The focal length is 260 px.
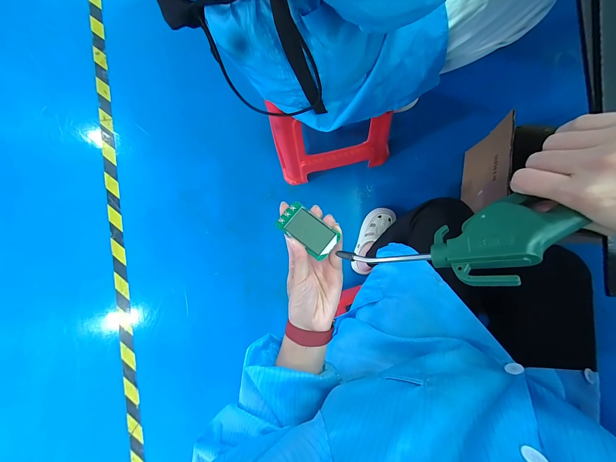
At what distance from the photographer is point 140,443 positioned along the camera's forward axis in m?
1.053

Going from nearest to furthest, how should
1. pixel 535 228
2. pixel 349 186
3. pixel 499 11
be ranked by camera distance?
1. pixel 535 228
2. pixel 499 11
3. pixel 349 186

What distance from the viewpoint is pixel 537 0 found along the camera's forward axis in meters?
0.411

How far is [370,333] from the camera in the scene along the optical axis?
413 millimetres

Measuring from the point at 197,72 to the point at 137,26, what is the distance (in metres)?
0.385

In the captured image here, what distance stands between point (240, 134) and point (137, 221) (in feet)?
1.886

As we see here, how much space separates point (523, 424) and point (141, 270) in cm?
121.3

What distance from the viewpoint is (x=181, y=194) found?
1.052m

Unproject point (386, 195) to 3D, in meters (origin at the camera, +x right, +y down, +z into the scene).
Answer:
(0.312, -0.141, 1.035)

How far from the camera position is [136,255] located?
107.6cm

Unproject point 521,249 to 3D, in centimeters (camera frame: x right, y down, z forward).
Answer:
(14.8, 1.3, 18.0)

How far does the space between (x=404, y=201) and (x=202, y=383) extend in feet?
3.613

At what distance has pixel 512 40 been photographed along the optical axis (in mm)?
457

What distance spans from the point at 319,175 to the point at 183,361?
939mm

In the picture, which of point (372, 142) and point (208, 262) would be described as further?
point (208, 262)

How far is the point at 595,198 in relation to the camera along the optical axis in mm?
152

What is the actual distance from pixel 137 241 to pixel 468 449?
1.226 m

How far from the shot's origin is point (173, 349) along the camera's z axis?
106.8 cm

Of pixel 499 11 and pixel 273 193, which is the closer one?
pixel 499 11

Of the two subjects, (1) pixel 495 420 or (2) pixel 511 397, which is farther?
(2) pixel 511 397

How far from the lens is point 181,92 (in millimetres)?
1054

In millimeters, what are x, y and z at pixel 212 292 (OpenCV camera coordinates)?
(-388, 252, 1054)

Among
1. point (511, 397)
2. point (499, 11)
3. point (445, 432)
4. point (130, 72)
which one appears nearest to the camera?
point (445, 432)
